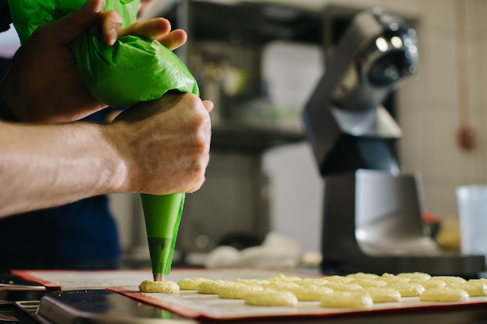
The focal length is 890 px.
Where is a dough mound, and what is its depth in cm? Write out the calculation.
Position in the image: (444, 294)
Edge pixels: (419, 296), (467, 294)
Apparent size = √((467 − 419)² + (296 − 294)²) = 48 px
Physical size ≈ 4.7 cm
Depth = focal length × physical size / apparent size = 890 × 4.7 / 48 = 87.1 cm
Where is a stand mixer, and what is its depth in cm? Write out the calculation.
Position in the image: (371, 158)
Edge pixels: (355, 16), (387, 270)
Apparent size = √((387 − 355)² + (270 − 16)²) = 256 px
Physical size ≈ 41.9 cm
Depth = focal length × physical size / apparent size = 890 × 41.9 / 256 = 145.7 cm
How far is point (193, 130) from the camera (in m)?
0.94
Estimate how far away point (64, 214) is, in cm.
176.3
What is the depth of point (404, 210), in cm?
145.4
